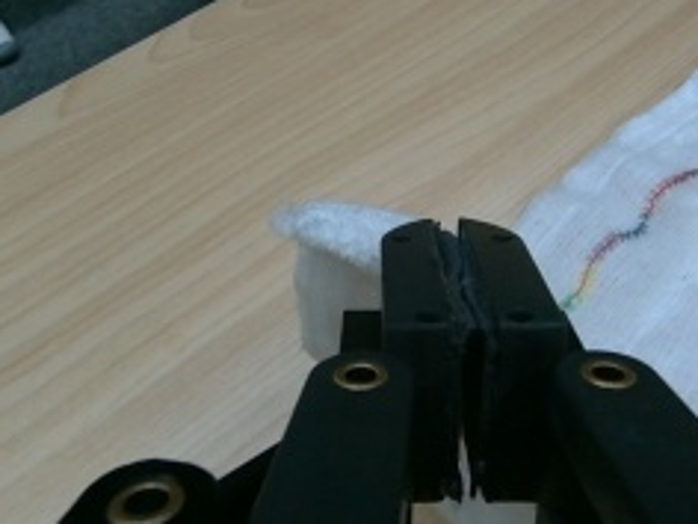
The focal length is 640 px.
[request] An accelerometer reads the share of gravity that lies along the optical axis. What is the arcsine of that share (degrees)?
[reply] 54
